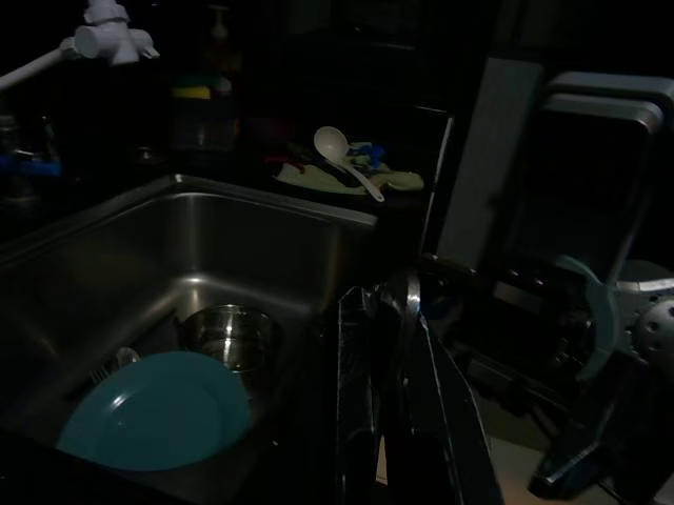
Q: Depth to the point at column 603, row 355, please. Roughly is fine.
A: 0.15 m
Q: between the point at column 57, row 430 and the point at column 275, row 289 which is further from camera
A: The point at column 275, row 289
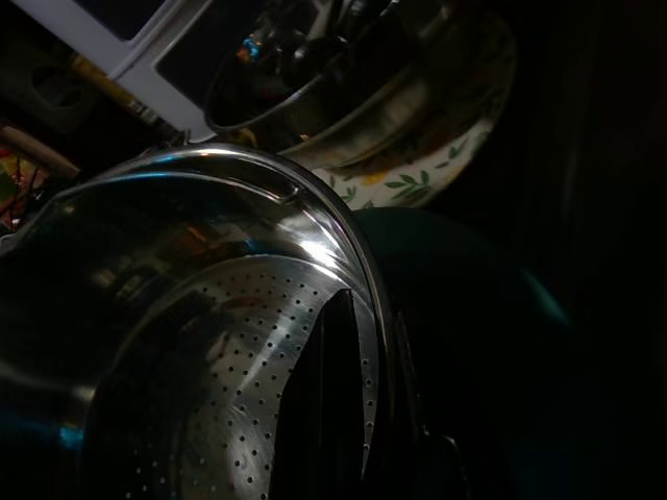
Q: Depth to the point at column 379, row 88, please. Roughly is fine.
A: 0.19 m
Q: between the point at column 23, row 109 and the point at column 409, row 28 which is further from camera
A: The point at column 23, row 109
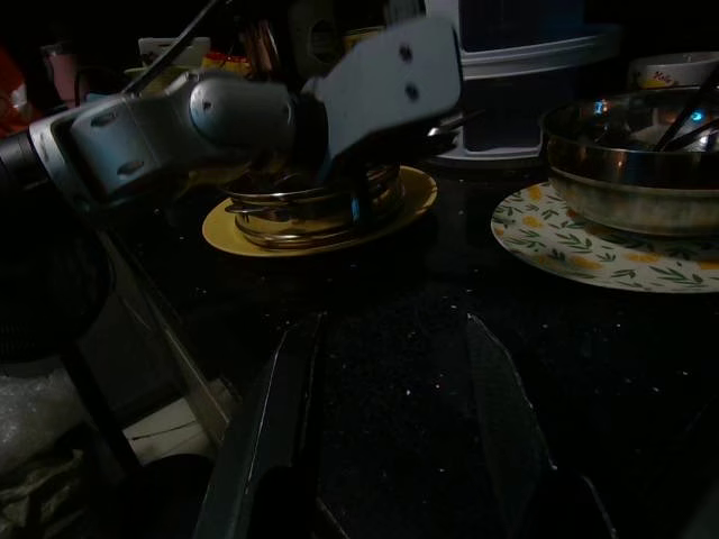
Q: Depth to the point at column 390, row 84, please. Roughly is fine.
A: 0.22 m
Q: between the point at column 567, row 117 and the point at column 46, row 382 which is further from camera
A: The point at column 46, row 382
